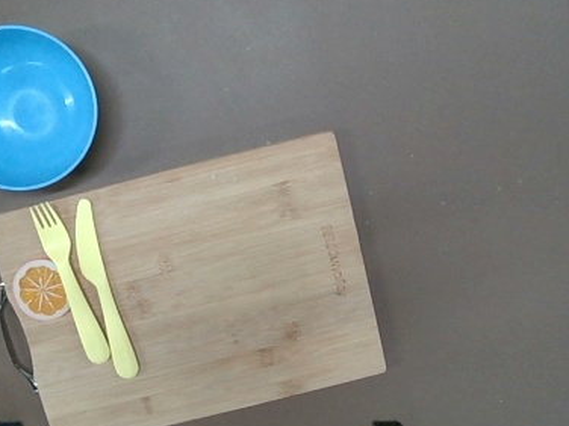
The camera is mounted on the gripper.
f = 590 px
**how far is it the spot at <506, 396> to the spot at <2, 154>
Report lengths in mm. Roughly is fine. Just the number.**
532

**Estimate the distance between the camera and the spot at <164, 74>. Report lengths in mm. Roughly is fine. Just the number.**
524

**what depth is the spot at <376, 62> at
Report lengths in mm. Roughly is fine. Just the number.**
543

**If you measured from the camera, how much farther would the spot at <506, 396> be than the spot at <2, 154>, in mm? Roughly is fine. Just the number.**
110

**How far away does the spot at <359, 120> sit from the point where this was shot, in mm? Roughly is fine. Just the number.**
549

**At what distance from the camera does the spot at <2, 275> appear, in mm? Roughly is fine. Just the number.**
519

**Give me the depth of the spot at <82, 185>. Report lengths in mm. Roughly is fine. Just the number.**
529

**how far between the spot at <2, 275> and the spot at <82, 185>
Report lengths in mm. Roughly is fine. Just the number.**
111

